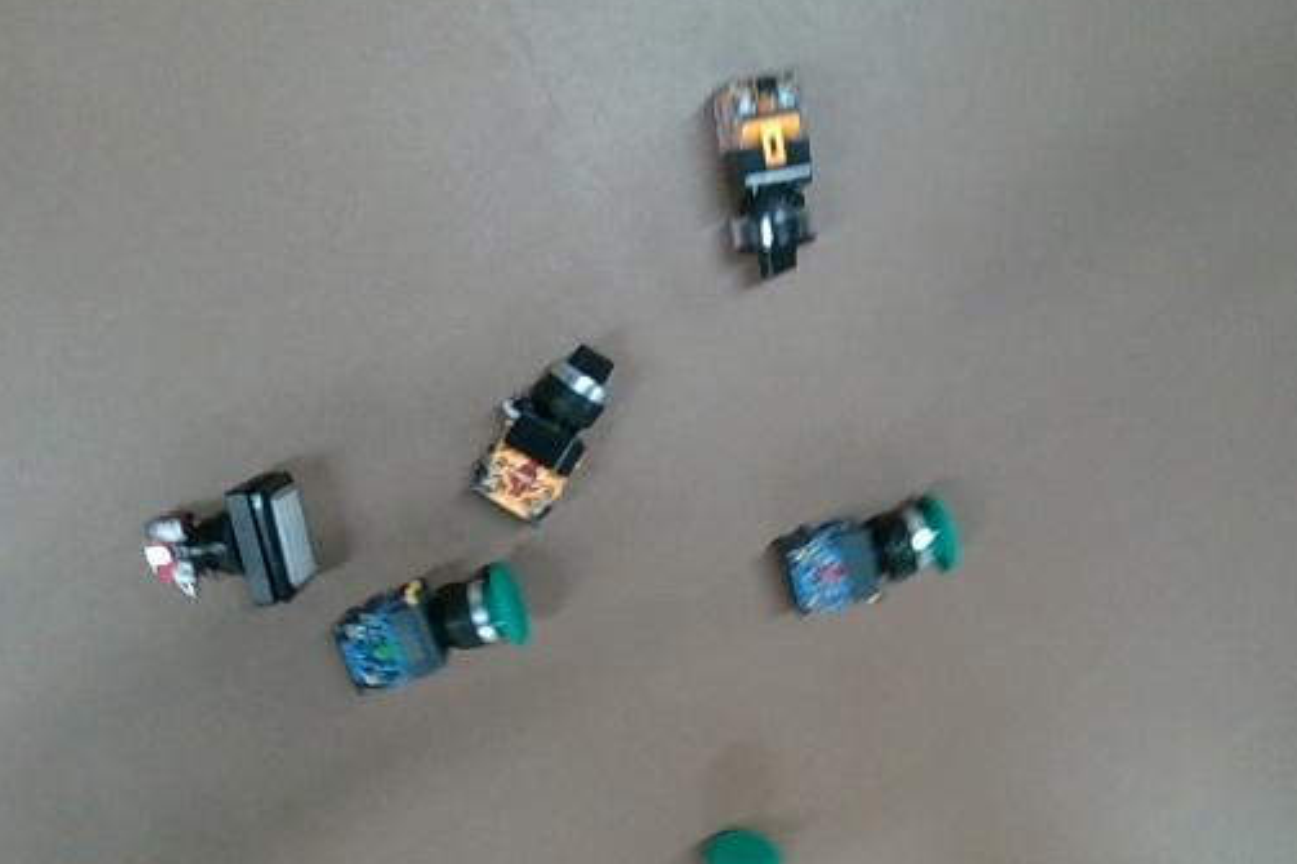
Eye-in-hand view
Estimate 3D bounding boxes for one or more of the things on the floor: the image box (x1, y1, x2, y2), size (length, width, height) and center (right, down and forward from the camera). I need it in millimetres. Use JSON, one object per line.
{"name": "black and orange toy", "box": [714, 72, 815, 279], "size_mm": [75, 33, 34], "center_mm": [47, -103, 423]}
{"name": "black and gray toy", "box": [144, 469, 317, 606], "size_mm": [68, 49, 33], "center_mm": [-174, 48, 423]}

